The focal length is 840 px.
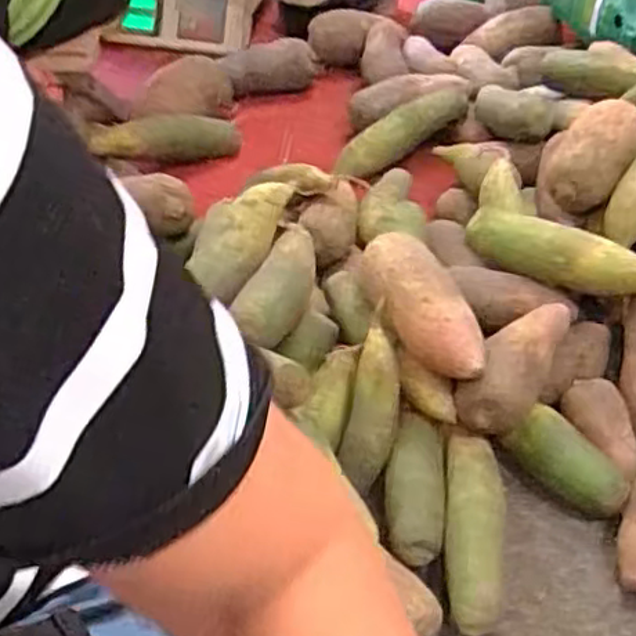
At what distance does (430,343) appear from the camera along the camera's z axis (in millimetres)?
758

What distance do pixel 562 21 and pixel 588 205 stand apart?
1.715 feet

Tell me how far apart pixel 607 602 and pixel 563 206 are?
0.424 m

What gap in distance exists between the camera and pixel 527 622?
69.4cm

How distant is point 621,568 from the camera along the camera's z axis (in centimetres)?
70.0

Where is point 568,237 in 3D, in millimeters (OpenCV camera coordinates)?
(253, -80, 838)

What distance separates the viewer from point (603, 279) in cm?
82.8

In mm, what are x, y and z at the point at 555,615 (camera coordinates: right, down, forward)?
(208, 262, 694)

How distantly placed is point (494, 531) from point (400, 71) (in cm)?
79.9

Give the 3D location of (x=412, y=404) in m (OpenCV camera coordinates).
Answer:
(0.092, 0.084, 0.800)

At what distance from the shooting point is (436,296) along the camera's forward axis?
0.765 meters

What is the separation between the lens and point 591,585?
2.336 feet

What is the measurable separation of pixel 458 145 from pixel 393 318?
0.401 meters

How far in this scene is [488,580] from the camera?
67.0 centimetres

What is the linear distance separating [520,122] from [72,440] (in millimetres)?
999

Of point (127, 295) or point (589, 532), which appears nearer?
point (127, 295)

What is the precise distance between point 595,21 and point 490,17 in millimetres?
188

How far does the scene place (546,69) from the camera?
1177mm

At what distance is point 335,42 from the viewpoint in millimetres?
1415
